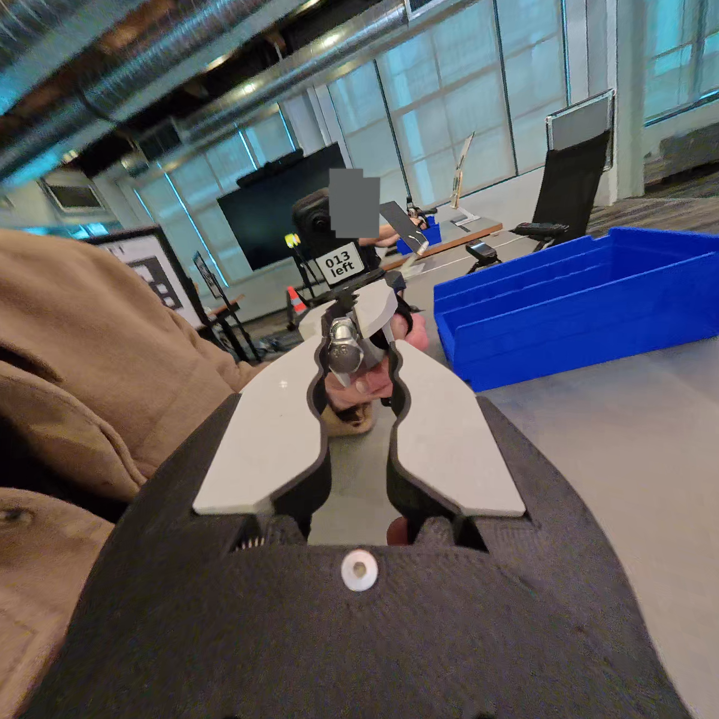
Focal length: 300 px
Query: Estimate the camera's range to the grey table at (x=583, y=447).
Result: I'd say 0.27 m.
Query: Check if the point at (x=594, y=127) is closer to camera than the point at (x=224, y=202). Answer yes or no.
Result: yes
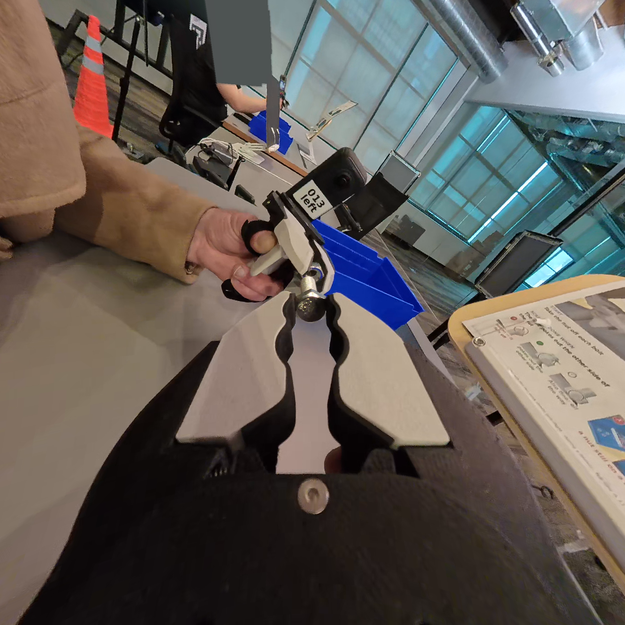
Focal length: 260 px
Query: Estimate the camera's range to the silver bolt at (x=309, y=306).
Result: I'd say 0.14 m.
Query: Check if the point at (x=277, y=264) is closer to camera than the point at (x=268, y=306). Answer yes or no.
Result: no
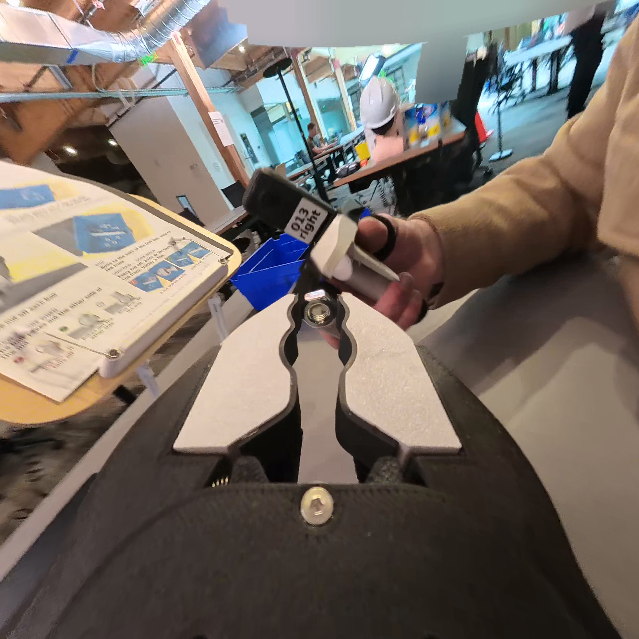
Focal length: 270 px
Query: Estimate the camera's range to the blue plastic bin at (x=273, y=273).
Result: I'd say 0.53 m.
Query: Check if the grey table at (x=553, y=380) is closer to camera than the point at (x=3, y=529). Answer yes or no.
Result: yes
